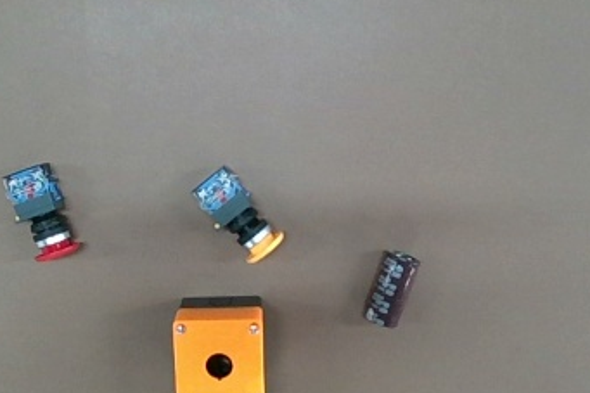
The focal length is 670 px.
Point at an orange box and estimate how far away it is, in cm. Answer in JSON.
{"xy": [215, 329], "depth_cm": 53.8}
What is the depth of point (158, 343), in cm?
60.3
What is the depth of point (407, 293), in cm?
57.2
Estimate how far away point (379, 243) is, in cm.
58.6
